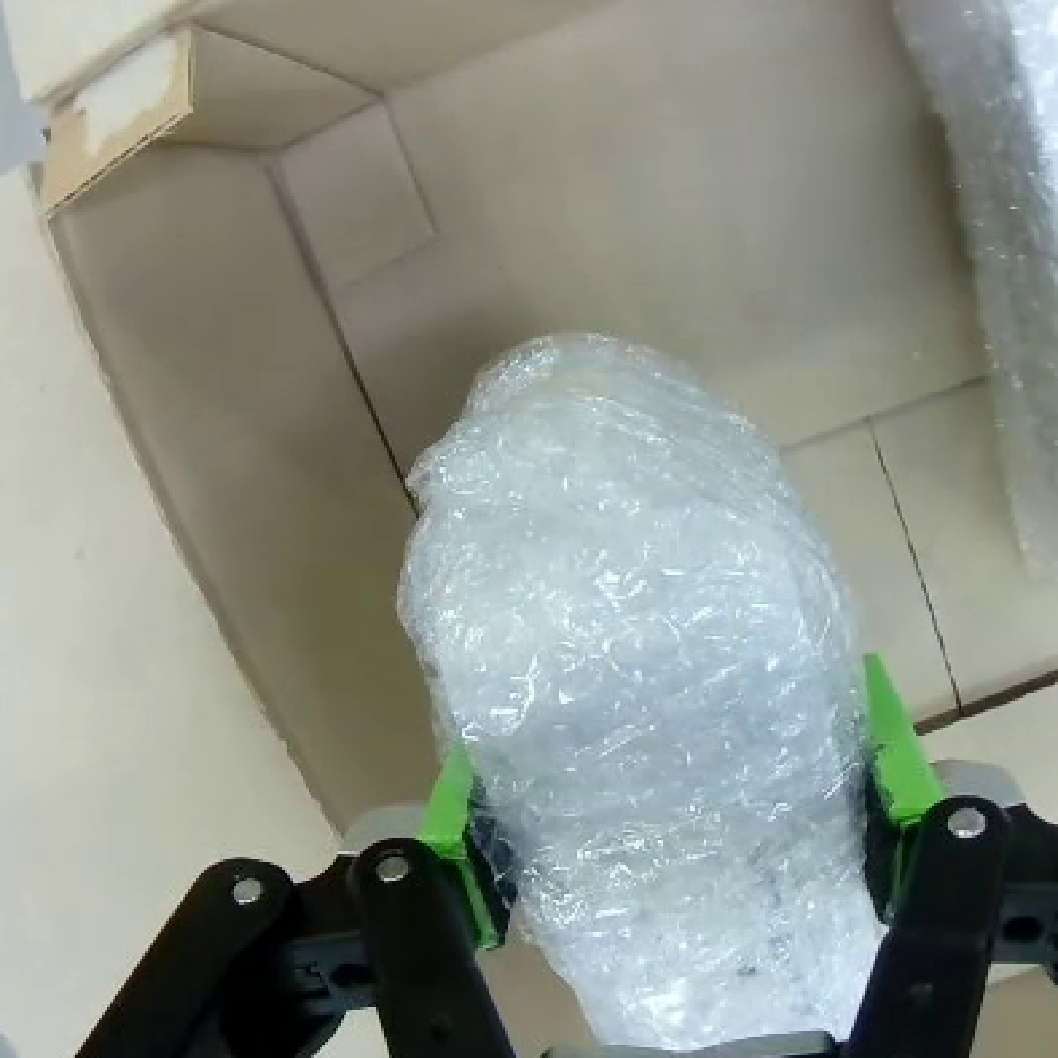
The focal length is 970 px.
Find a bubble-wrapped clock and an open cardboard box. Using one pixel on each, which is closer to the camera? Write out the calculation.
Bubble-wrapped clock: pixel (632, 691), depth: about 11.6 cm
Open cardboard box: pixel (562, 194), depth: about 24.0 cm
Compare the depths: 11.6 < 24.0
Answer: bubble-wrapped clock
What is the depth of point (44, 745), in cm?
16.4
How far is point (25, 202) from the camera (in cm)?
14.4
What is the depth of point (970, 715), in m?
0.265
